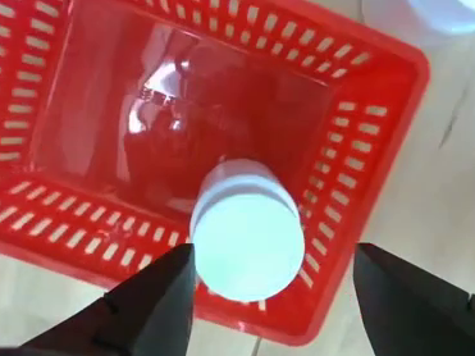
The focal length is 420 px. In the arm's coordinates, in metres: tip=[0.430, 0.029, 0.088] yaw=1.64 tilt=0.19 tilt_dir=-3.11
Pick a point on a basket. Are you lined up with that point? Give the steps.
Basket: at (158, 119)
Spot straight below the gripper: (277, 243)
Gap right in the image ≈ -0.050 m
Gap up in the image ≈ 0.040 m
Image right, in the arm's axes = (cos(yaw), sin(yaw)) = (cos(1.64), sin(1.64)) = (-0.069, 0.998)
Image up, in the arm's axes = (-sin(yaw), cos(yaw)) = (-0.998, -0.069)
Move = gap right * image right + gap up * image up = -0.050 * (-0.069, 0.998) + 0.040 * (-0.998, -0.069) = (-0.036, -0.053) m
Goal = tip + move = (0.430, 0.029) + (-0.036, -0.053) = (0.394, -0.024) m
Distance to move = sqrt((-0.036)^2 + (-0.053)^2) = 0.064 m
Lined up (within 0.02 m)? 0.064 >= 0.02, so no
